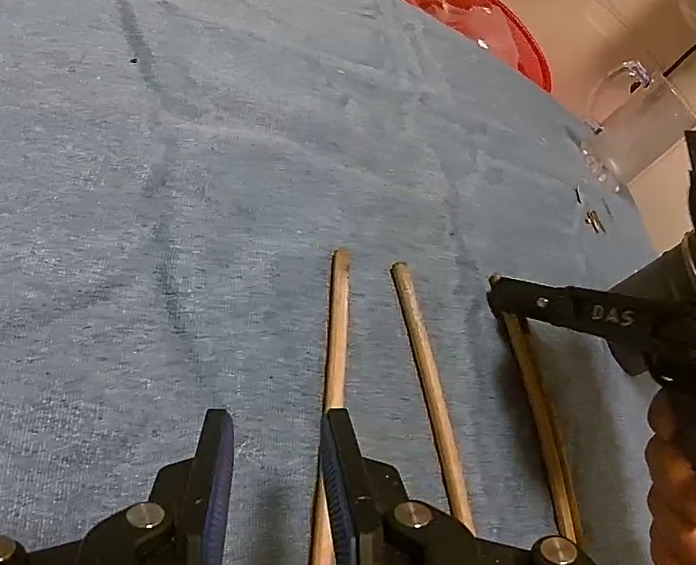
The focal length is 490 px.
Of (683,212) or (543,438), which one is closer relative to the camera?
(543,438)

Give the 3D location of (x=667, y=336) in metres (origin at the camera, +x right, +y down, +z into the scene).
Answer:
(0.130, 0.020, 0.165)

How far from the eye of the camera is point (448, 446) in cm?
20.0

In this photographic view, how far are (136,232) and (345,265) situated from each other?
0.092m

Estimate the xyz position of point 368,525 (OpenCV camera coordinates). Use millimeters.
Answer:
(5, 41, 76)

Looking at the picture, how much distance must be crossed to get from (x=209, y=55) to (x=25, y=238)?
0.161 metres

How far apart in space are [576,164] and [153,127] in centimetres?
45.3

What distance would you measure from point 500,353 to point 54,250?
0.220m

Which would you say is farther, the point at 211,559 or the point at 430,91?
the point at 430,91

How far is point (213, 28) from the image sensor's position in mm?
269

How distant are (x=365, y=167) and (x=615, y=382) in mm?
241

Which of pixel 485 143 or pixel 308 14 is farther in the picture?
pixel 485 143

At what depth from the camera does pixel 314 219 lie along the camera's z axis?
8.95 inches

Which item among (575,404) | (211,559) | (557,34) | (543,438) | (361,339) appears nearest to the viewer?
(211,559)

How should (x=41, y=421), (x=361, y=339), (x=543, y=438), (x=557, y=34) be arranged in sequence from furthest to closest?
(x=557, y=34) → (x=543, y=438) → (x=361, y=339) → (x=41, y=421)

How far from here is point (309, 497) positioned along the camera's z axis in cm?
16.0

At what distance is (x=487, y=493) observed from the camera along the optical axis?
0.670 feet

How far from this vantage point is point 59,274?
0.149 metres

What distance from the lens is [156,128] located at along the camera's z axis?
0.204 meters

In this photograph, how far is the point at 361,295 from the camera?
22.0cm

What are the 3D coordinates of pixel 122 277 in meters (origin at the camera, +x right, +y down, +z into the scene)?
(-0.081, -0.002, 0.162)

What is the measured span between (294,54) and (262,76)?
0.044 metres

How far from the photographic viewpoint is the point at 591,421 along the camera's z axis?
278 millimetres
